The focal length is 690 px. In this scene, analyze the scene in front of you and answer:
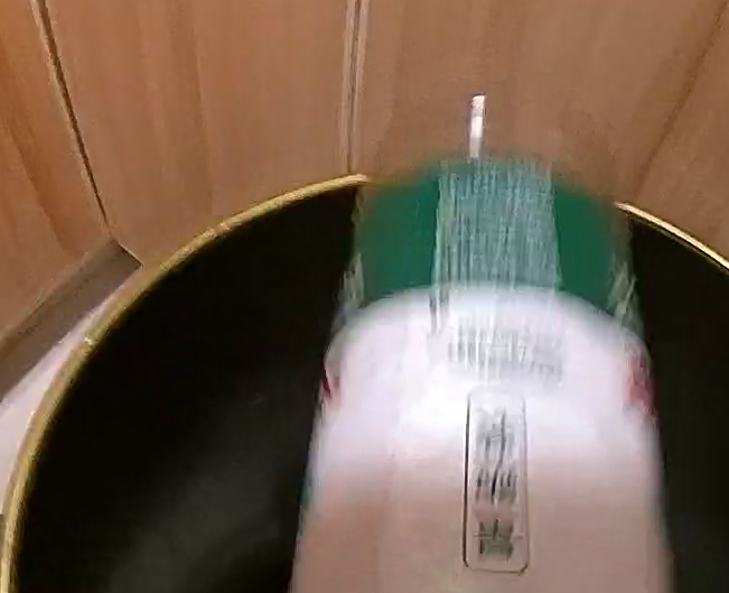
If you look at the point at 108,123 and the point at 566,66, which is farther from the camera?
the point at 108,123

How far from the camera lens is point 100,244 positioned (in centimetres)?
66.4

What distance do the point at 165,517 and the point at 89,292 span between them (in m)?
0.553

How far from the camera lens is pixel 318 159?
0.376m

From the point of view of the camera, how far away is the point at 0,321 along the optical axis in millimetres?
594

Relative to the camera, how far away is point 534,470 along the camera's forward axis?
4.25 inches

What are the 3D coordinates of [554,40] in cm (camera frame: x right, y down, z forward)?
(6.2, -9.5, 22.9)

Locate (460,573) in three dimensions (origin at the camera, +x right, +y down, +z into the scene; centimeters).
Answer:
(1.4, 4.2, 9.7)

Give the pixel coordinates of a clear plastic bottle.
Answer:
(485, 452)

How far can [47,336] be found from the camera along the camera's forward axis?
0.661 m

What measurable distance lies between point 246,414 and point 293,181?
22.4 cm

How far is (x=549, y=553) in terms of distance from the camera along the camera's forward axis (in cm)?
9.8

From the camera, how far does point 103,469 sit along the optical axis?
166 mm

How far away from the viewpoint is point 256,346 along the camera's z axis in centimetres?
20.6

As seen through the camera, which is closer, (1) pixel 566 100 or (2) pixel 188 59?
(1) pixel 566 100

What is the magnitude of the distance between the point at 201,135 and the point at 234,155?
3.4 cm

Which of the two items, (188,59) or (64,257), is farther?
(64,257)

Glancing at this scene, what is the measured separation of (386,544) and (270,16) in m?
0.295
